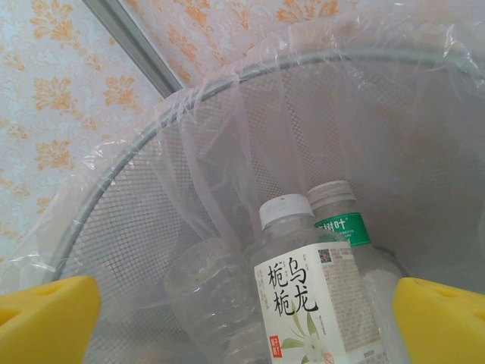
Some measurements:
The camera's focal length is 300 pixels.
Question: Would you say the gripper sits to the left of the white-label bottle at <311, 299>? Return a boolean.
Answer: True

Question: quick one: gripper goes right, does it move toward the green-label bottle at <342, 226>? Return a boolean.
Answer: True

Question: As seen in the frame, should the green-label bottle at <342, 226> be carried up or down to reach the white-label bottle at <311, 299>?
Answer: Down

